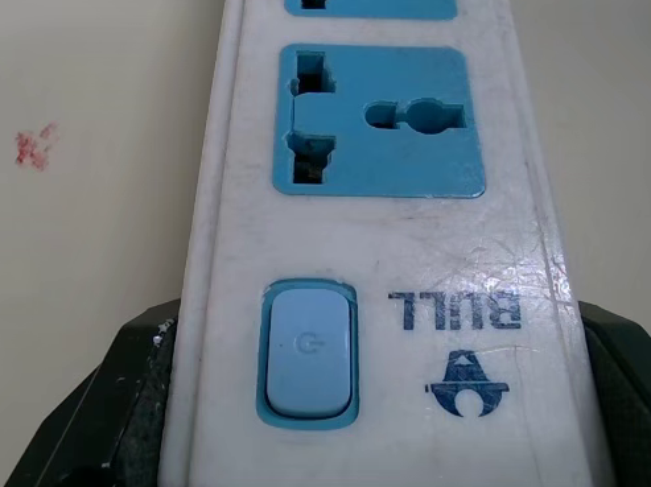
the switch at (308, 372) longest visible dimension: 0.7 inches
